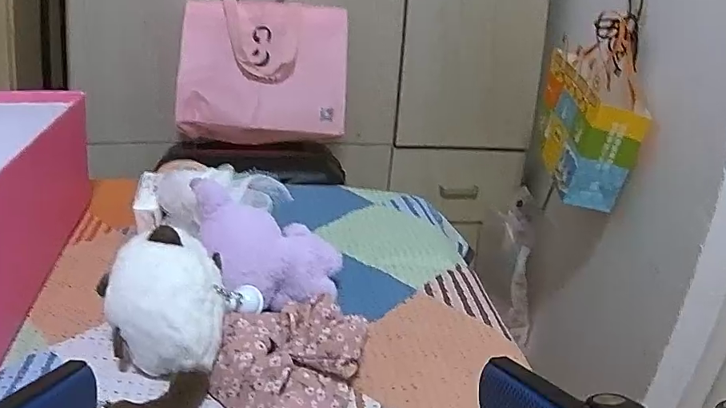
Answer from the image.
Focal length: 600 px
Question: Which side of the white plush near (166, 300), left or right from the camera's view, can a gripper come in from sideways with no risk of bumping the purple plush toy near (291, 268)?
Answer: left

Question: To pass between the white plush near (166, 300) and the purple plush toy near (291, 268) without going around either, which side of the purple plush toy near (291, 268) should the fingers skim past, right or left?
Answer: left

